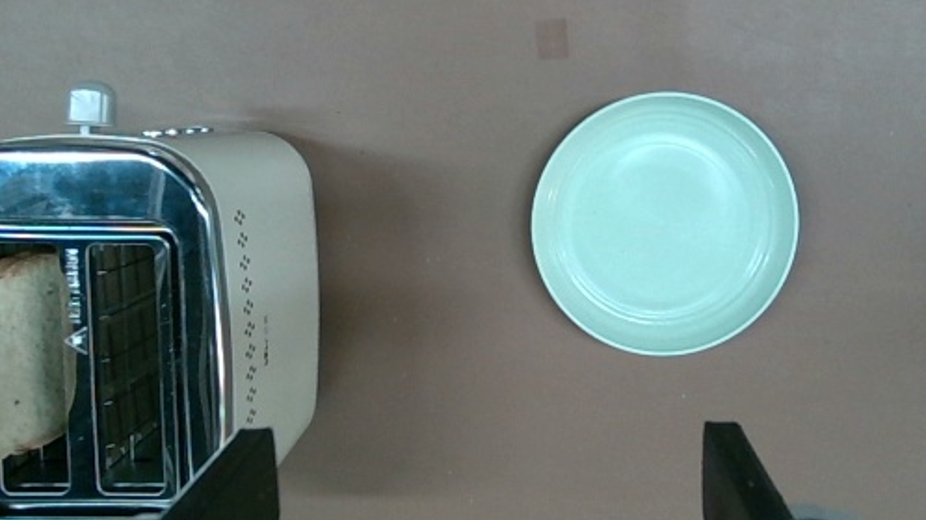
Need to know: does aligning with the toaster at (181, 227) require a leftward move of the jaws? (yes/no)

yes

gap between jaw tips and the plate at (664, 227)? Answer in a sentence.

The straight-line distance between the gripper tips and the plate at (664, 227) is 40 cm.

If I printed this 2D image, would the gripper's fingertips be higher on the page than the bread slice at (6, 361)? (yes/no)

No.

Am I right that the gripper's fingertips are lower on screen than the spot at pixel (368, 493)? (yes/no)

No.

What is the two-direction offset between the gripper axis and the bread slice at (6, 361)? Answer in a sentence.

In gripper coordinates, pointing the fingers straight at the bread slice at (6, 361) calls for a shift of 26 cm to the left and 5 cm down.

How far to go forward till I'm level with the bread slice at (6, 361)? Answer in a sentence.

The along-axis distance from the fingertips to the bread slice at (6, 361) works out to 20 cm.

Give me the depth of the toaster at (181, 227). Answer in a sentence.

The estimated depth of the toaster at (181, 227) from the camera is 38 cm.

